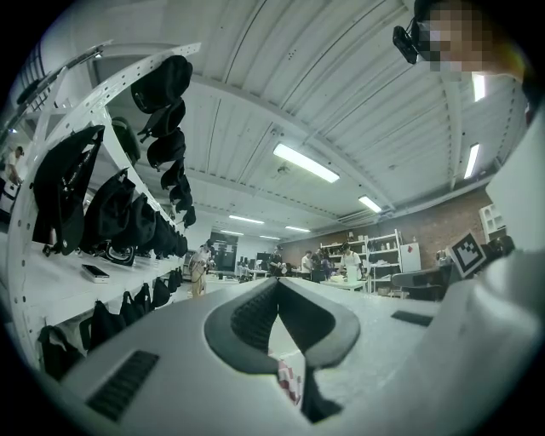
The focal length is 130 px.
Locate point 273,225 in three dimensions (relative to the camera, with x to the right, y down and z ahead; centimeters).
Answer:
(-2.9, 37.3, 507.4)

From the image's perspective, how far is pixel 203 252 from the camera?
8.715 ft

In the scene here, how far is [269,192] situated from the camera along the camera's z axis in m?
3.269

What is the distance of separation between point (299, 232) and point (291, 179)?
10.669ft

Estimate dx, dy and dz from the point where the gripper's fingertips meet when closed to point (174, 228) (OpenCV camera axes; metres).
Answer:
(-0.896, 0.060, 0.857)

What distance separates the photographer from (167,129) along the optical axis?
359 mm

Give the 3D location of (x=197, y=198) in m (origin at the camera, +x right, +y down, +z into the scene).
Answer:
(-2.464, -0.550, 3.766)

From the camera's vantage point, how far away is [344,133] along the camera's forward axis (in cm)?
151.9

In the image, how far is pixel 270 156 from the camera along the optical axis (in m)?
2.110

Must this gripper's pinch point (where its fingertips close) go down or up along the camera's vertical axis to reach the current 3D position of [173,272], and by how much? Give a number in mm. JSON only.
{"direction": "down", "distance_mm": 534}

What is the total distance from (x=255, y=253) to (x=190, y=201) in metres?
4.500

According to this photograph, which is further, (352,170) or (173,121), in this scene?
(352,170)

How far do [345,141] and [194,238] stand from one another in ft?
17.917

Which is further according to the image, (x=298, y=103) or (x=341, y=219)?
(x=341, y=219)

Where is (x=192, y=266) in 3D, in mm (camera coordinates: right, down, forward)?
(-1818, 1130, 2442)

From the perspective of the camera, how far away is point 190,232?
14.654 feet

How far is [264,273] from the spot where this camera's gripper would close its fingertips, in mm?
5327

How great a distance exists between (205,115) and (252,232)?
4.356 metres

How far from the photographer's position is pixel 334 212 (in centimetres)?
427.7

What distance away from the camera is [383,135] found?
4.547 ft

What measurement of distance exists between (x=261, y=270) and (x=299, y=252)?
182.5 cm

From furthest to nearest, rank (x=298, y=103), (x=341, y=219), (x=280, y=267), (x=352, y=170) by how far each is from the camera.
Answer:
(x=341, y=219), (x=280, y=267), (x=352, y=170), (x=298, y=103)

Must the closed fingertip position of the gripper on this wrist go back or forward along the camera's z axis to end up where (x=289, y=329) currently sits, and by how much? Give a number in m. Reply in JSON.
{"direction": "back", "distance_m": 0.028}

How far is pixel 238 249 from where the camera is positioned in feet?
16.509

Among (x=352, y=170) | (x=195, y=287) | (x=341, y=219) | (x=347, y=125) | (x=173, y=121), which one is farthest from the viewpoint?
(x=341, y=219)

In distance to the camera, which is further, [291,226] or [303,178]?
[291,226]

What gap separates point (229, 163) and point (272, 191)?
1294mm
